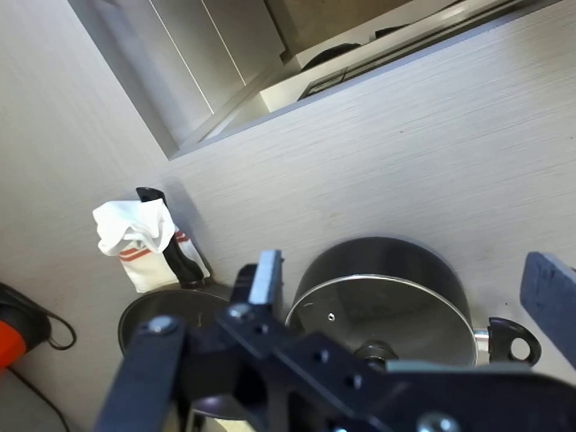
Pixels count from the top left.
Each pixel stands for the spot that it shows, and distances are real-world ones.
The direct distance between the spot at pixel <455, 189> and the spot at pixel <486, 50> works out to 16.7 cm.
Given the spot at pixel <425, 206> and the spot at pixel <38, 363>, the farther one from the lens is the spot at pixel <38, 363>.
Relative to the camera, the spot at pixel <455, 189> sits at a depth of 54.1 cm.
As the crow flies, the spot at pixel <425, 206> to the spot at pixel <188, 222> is 34.6 cm.
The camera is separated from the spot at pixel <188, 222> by 67.2 cm.
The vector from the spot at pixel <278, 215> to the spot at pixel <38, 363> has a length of 69.4 cm.
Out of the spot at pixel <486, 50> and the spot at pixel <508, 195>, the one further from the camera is the spot at pixel <508, 195>.
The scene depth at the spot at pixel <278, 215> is 62.6 cm.
